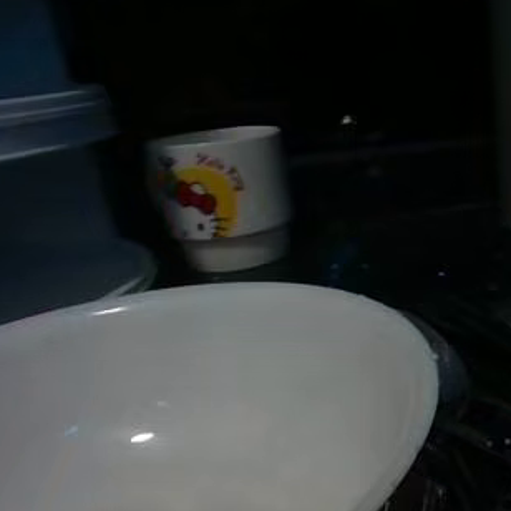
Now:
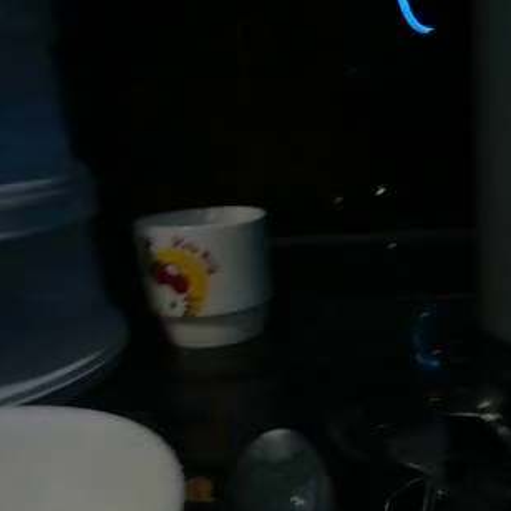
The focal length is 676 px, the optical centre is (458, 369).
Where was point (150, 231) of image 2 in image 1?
[169, 150]
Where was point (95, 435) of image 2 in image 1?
[290, 286]
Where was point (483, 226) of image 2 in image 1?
[507, 123]
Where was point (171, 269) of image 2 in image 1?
[197, 189]
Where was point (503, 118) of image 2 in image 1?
out of view
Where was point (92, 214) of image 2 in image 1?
[112, 132]
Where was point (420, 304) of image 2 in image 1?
[433, 216]
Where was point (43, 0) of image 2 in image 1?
out of view
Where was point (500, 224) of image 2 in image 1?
out of view
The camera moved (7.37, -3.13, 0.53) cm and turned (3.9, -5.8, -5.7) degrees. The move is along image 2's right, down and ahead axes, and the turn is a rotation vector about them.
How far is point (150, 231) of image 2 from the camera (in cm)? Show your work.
Match in image 1: (169, 150)
Lens distortion: small
Corrected for the turn = (169, 150) rotated by (-3.9, 5.8, 5.7) degrees = (271, 184)
Shift in x = 271 − 150 = 121 px
Pixels from centre = 271 − 458 = -187 px
Depth = (focal length × move right − pixels from centre × move ahead) ÷ shift = (676 × 7.37 − (-187) × 0.53) ÷ 121 = (4982.12 − (-99.11)) ÷ 121 = 5081.23 ÷ 121 = 42.0 cm
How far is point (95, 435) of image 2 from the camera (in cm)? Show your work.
Match in image 1: (290, 286)
Lens distortion: small
Corrected for the turn = (290, 286) rotated by (-3.9, 5.8, 5.7) degrees = (368, 321)
Shift in x = 368 − 95 = 273 px
Pixels from centre = 368 − 458 = -90 px
Depth = (focal length × move right − pixels from centre × move ahead) ÷ shift = (676 × 7.37 − (-90) × 0.53) ÷ 273 = (4982.12 − (-47.7)) ÷ 273 = 5029.82 ÷ 273 = 18.4 cm
